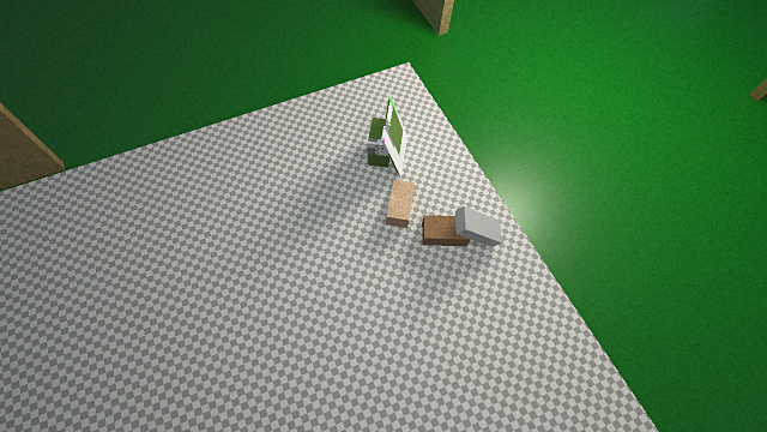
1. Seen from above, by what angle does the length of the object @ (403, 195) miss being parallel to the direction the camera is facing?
6 degrees
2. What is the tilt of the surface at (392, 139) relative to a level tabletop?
71 degrees
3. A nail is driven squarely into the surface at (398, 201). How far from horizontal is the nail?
73 degrees
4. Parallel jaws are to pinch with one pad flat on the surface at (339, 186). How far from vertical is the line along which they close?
0 degrees
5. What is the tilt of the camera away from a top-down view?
28 degrees
